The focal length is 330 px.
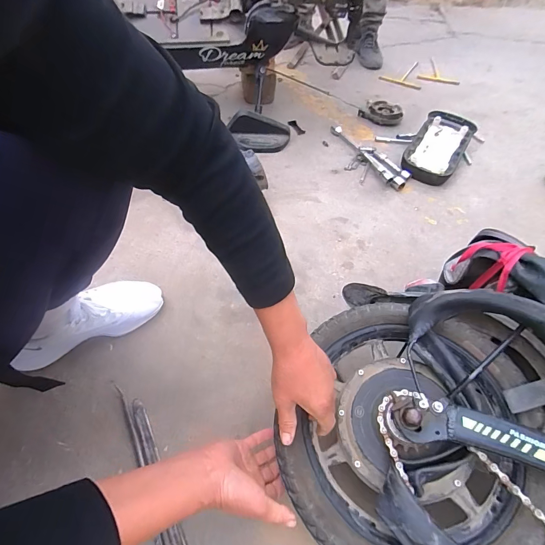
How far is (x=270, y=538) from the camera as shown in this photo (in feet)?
1.487

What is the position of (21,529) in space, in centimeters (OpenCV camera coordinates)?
(-21.0, 21.5, 27.5)

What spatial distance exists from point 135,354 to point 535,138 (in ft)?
4.865

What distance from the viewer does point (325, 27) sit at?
4.402ft

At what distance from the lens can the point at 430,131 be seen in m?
1.052

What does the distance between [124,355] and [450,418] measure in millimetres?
514

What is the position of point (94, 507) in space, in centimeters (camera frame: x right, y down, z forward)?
(-16.7, 22.0, 30.8)

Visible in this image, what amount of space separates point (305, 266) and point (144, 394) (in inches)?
16.22

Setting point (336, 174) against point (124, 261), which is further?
point (336, 174)

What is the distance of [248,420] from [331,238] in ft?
1.507

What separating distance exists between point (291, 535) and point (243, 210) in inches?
17.79

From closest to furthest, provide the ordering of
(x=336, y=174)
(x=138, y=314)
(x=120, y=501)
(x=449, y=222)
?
(x=120, y=501), (x=138, y=314), (x=449, y=222), (x=336, y=174)

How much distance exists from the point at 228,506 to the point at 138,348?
1.107ft

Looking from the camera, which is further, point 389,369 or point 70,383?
point 70,383

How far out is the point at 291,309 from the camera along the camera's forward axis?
36.0 centimetres

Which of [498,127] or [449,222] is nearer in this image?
[449,222]

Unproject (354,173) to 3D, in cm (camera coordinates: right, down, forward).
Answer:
(24.3, -29.2, 96.8)

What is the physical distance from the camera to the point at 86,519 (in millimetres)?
300

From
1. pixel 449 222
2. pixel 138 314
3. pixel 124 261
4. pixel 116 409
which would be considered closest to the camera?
pixel 116 409

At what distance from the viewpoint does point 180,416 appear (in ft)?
1.751

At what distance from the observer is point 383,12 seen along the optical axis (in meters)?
1.449

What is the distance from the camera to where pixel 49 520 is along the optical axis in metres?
0.287

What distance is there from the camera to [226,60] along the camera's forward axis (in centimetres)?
96.8
